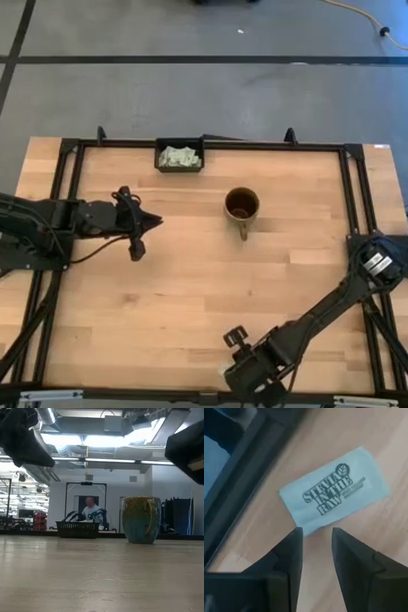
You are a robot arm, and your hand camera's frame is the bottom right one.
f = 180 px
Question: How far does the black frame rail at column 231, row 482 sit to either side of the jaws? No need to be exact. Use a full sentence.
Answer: The lateral shift required before the jaws line up with the black frame rail at column 231, row 482 is 2 in left.

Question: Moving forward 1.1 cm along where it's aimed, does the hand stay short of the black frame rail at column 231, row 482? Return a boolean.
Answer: true

